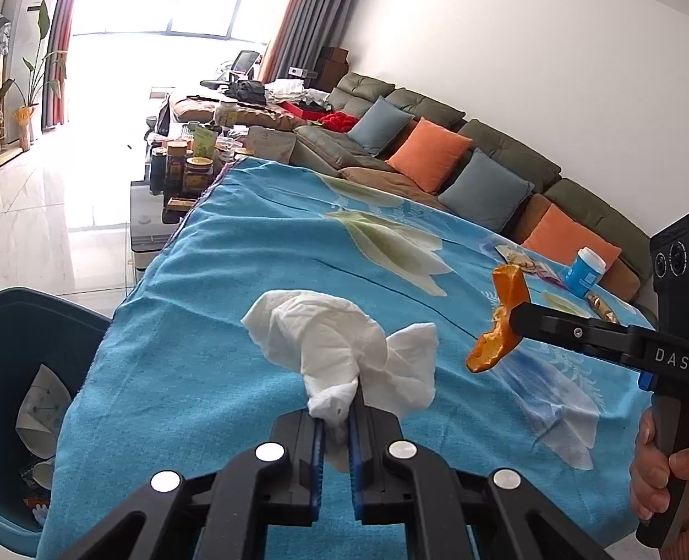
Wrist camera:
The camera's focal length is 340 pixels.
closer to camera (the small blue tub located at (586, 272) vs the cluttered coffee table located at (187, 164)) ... The small blue tub.
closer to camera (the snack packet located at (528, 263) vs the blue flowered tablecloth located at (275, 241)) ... The blue flowered tablecloth.
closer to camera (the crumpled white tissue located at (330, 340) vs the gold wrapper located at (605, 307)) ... The crumpled white tissue.
